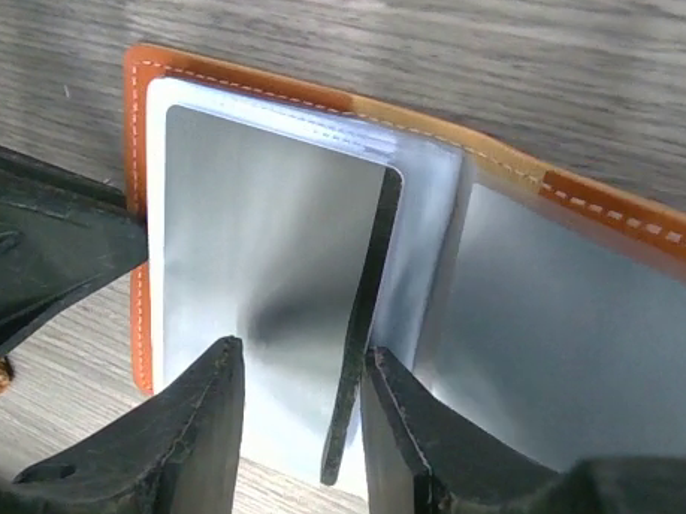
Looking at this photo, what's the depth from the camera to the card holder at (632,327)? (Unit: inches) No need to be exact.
Somewhere near 5 inches.
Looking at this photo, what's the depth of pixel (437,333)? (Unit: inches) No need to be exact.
Somewhere near 6 inches.
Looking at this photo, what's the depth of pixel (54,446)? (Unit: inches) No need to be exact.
Somewhere near 9 inches.
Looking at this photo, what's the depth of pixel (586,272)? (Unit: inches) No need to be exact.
Somewhere near 5 inches.
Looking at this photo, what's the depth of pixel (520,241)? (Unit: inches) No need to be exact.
Somewhere near 5 inches.
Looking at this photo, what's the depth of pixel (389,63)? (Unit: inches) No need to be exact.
Somewhere near 5 inches.
